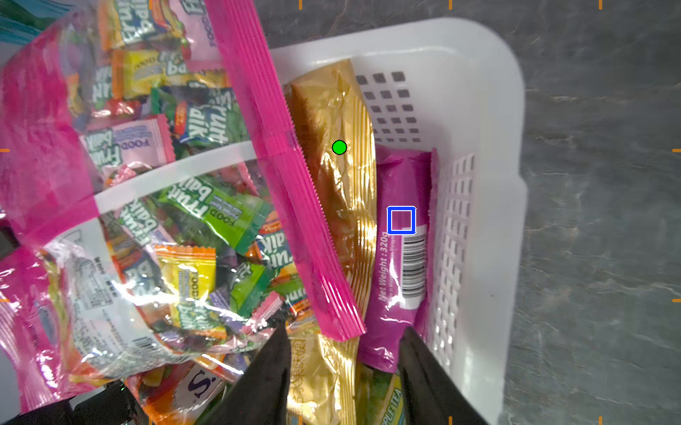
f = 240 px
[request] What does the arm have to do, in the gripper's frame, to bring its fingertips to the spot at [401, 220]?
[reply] 3.3 centimeters to the right / 2.1 centimeters up / 5.7 centimeters forward
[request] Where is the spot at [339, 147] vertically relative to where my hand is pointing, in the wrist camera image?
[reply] 5.9 centimeters up
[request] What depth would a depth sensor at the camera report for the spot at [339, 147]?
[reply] approximately 12.4 centimeters
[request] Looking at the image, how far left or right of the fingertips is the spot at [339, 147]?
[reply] 0.2 centimeters to the left
